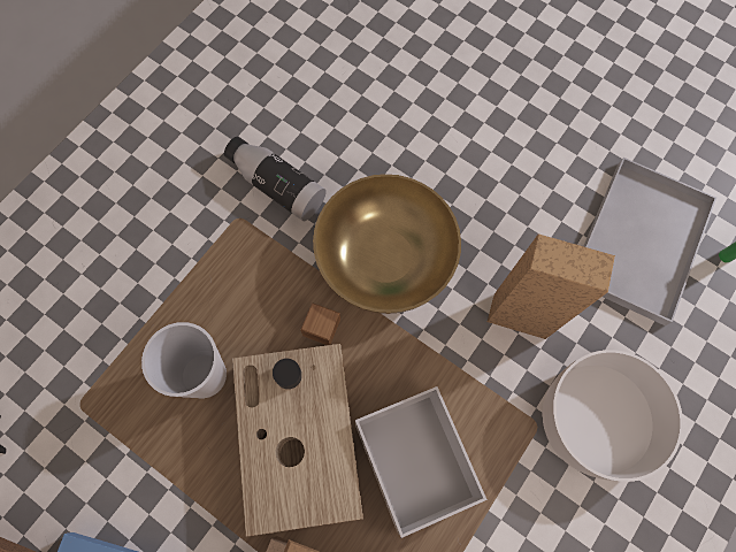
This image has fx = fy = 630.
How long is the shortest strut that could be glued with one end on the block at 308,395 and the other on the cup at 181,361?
1 cm
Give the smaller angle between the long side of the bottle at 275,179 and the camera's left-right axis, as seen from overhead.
37 deg
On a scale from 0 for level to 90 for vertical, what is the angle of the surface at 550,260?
0 deg
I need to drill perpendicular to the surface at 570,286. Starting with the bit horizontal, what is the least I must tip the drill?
1 deg
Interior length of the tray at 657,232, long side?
17 cm
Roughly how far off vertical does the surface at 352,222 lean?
53 deg
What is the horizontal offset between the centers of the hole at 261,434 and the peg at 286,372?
6 cm
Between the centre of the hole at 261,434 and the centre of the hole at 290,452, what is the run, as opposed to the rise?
3 cm
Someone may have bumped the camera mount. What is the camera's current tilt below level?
72 deg
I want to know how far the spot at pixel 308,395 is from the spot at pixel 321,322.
8 cm
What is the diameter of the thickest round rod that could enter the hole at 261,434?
1 cm
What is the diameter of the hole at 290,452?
3 cm
